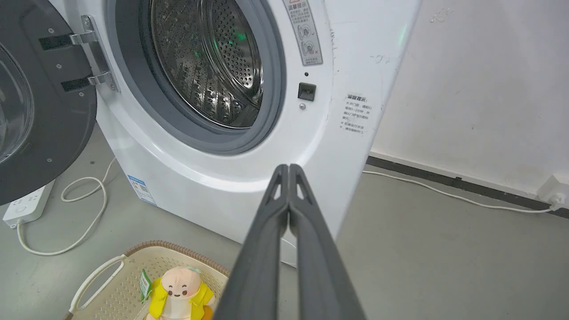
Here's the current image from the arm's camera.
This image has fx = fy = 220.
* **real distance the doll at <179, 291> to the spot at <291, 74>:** 429 mm
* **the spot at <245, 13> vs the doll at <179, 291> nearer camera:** The spot at <245, 13>
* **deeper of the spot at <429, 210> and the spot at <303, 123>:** The spot at <429, 210>
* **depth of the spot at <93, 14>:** 368 mm
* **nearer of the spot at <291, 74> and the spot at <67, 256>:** The spot at <291, 74>
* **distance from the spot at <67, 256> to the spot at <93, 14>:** 630 mm
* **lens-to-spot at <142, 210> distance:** 743 mm
